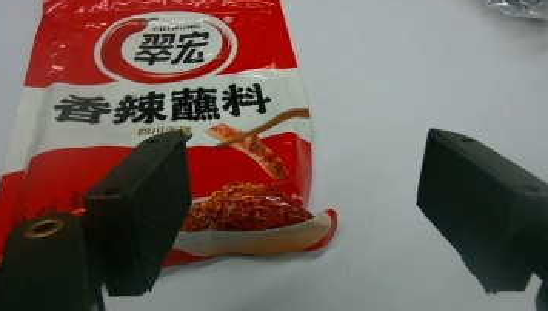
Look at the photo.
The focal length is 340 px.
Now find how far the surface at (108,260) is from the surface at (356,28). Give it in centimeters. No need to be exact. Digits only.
22

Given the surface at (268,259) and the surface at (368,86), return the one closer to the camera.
surface at (268,259)

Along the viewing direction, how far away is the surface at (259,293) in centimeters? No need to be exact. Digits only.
14

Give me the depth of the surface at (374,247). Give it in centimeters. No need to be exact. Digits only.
15

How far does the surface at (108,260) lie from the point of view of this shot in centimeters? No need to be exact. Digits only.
7

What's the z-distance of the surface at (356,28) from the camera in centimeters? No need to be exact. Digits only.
24

